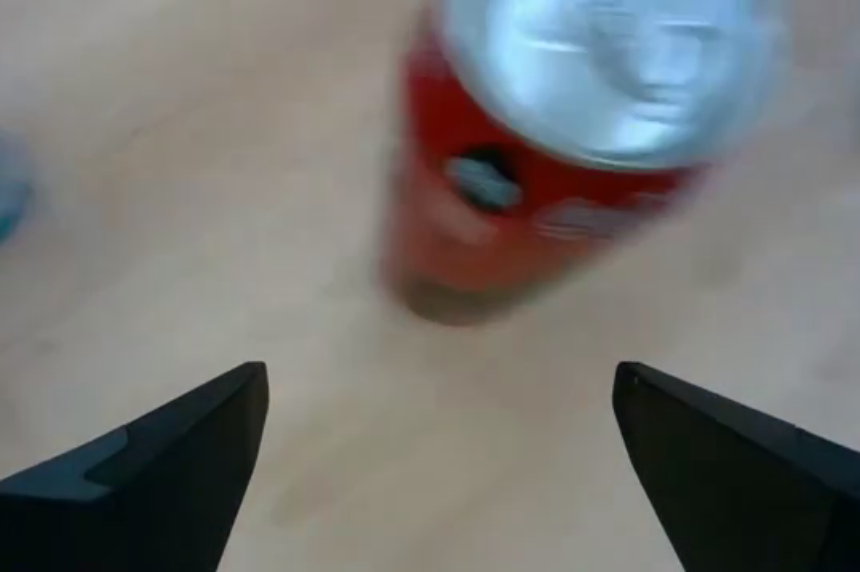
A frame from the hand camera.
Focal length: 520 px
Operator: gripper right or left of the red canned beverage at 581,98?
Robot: Left.
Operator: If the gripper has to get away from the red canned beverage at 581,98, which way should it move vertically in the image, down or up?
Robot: Down.
